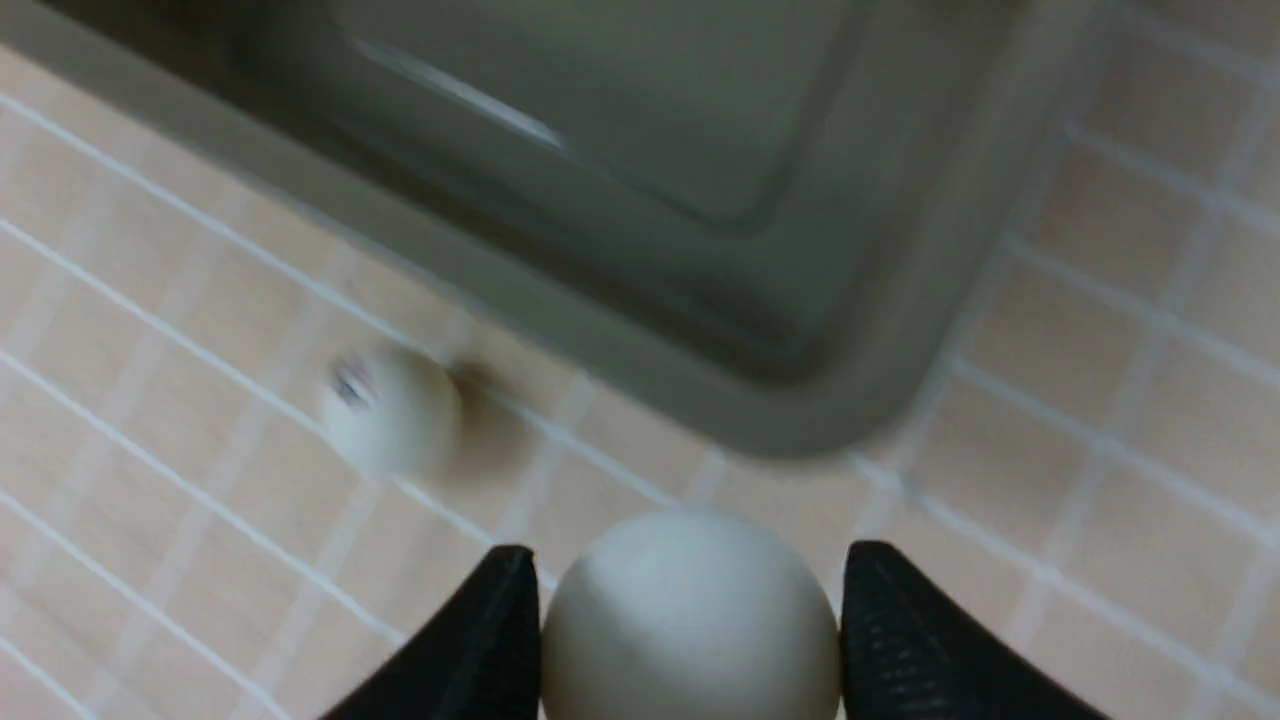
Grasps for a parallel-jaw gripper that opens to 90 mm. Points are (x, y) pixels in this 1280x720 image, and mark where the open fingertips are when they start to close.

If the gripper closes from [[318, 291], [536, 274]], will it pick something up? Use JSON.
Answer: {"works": false, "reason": "misses"}

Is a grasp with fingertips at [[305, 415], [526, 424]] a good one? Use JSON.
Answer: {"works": true}

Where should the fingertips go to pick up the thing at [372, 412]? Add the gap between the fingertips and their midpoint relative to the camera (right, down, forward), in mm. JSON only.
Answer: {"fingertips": [[394, 511], [436, 323]], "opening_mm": 60, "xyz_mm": [-77, 13, 285]}

